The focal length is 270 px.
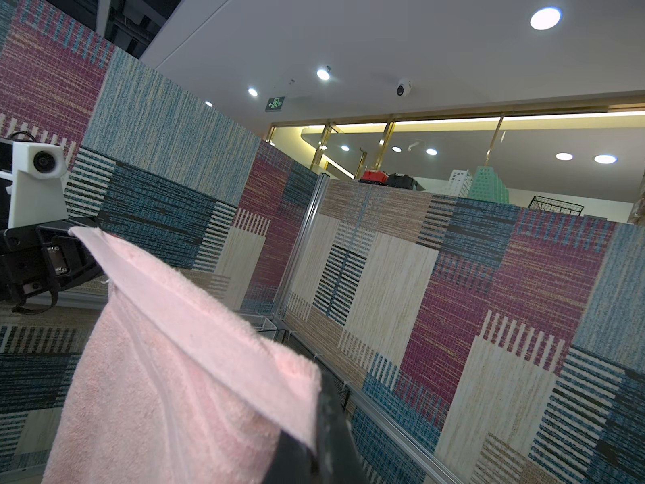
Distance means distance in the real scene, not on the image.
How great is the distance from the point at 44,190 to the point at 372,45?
2266mm

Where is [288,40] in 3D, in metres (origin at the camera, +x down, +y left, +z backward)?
(-1.654, 0.305, -2.356)

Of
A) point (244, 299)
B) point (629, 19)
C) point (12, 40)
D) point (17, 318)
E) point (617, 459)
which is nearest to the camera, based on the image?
point (617, 459)

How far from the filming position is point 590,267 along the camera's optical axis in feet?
1.659

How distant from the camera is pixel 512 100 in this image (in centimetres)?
195.7

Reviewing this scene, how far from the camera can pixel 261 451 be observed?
0.092m

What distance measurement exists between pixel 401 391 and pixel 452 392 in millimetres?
126

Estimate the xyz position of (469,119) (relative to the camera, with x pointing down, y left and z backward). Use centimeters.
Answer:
(-93.0, -118.2, -223.6)

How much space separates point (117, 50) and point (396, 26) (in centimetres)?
177.4

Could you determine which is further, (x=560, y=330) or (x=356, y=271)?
(x=356, y=271)

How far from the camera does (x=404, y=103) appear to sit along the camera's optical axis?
2.500 meters

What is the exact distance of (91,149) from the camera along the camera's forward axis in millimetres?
594

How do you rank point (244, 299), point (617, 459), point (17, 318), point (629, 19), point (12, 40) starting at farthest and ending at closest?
point (629, 19)
point (244, 299)
point (17, 318)
point (12, 40)
point (617, 459)

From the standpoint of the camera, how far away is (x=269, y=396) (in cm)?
8.5

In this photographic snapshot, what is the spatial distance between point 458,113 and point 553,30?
0.879m

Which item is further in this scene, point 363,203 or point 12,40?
point 363,203

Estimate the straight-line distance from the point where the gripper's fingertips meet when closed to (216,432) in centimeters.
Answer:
4.0

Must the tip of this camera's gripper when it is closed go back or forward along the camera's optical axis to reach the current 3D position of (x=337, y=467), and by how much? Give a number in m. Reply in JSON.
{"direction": "back", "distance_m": 0.035}

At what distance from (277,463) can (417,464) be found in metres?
0.766

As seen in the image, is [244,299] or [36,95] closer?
[36,95]

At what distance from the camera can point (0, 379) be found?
59.4 centimetres

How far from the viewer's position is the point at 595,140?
76.84 inches

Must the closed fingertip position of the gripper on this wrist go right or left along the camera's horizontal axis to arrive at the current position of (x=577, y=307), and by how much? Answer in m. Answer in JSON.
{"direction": "right", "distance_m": 0.464}

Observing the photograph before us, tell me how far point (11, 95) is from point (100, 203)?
0.755 feet

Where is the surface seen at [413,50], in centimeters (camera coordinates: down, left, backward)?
(-124.5, -62.7, -189.2)

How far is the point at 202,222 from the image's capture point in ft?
2.625

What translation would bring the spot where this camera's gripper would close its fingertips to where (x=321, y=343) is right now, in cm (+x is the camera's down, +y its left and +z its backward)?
(26.4, 0.3, -80.8)
